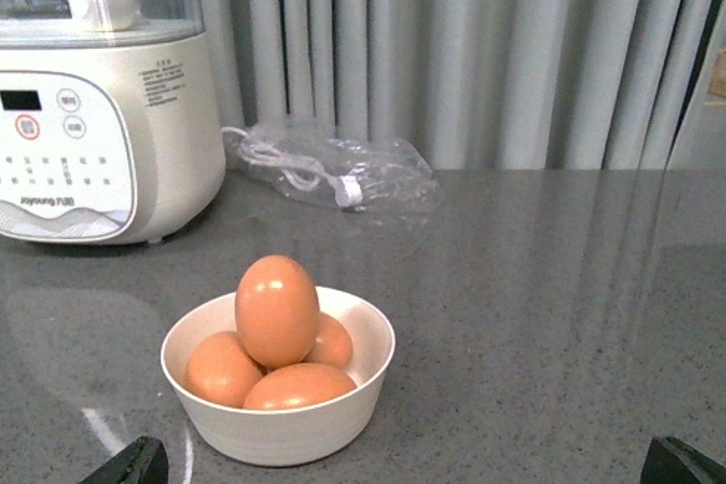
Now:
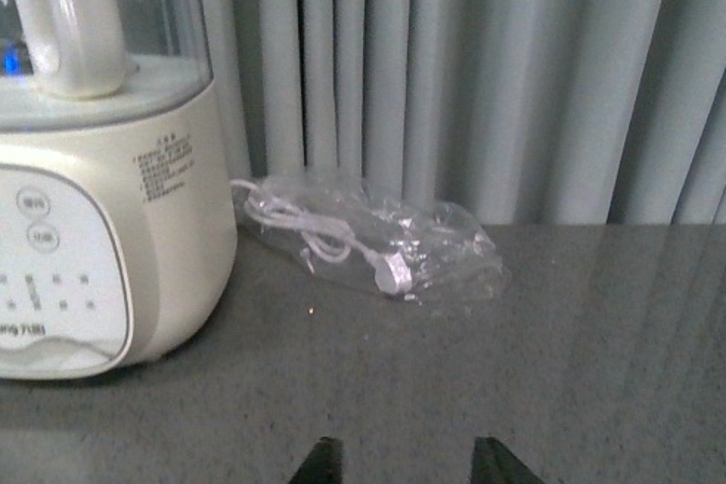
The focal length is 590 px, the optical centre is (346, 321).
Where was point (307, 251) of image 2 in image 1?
[285, 181]
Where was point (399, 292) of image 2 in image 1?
[351, 204]
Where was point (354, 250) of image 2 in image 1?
[322, 179]
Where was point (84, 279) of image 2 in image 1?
[103, 161]
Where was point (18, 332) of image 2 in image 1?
[54, 204]
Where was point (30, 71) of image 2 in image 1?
[69, 16]
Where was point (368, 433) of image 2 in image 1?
hidden
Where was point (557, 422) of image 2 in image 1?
[453, 278]
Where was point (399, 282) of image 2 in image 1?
[351, 196]
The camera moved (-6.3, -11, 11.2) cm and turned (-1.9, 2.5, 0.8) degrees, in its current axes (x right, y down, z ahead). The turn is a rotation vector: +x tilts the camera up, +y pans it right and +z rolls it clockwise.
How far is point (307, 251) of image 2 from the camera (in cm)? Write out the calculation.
Match in image 1: (285, 181)
Lens distortion: small
Without the rotation = (285, 181) rotated by (1.9, -2.5, -0.8) degrees = (256, 160)
Parallax in y = 160 - 251 = -91 px
Pixels from centre = 160 - 321 = -161 px
Depth = (focal length × move down - pixels from centre × move ahead) / parallax = (590 × (-11) - (-161) × 11.2) / (-91) = (-6490 - (-1803.2)) / (-91) = -4686.8 / (-91) = 51.5 cm
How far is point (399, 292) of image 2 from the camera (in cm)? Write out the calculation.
Match in image 1: (351, 204)
Lens distortion: small
Without the rotation = (351, 204) rotated by (1.9, -2.5, -0.8) degrees = (323, 184)
Parallax in y = 184 - 292 = -108 px
Pixels from centre = 184 - 321 = -137 px
Depth = (focal length × move down - pixels from centre × move ahead) / parallax = (590 × (-11) - (-137) × 11.2) / (-108) = (-6490 - (-1534.4)) / (-108) = -4955.6 / (-108) = 45.9 cm
